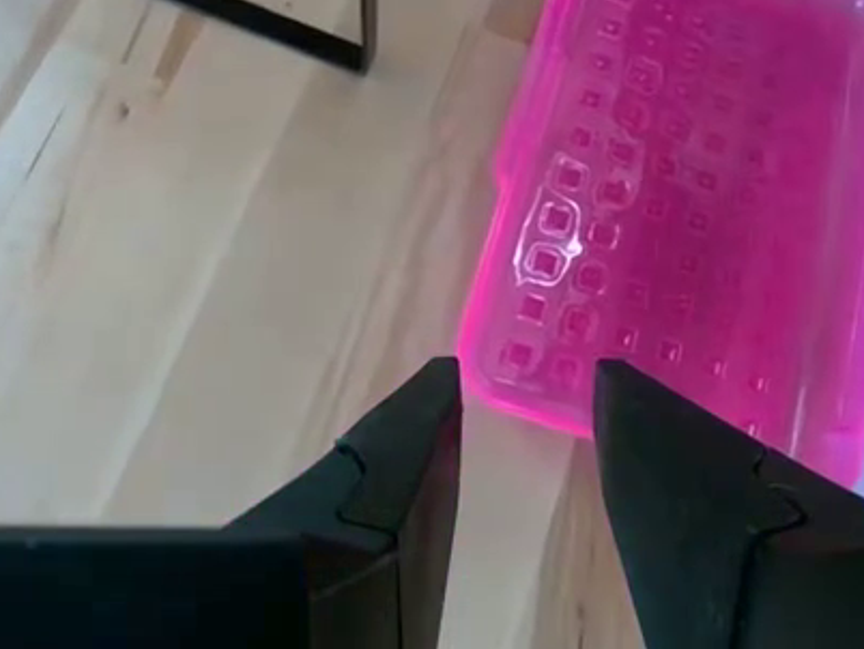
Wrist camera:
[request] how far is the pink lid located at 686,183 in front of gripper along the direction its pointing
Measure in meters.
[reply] Roughly 0.163 meters ahead of the tips.
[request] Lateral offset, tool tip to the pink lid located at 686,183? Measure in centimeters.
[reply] My estimate is 6.9 centimeters right.
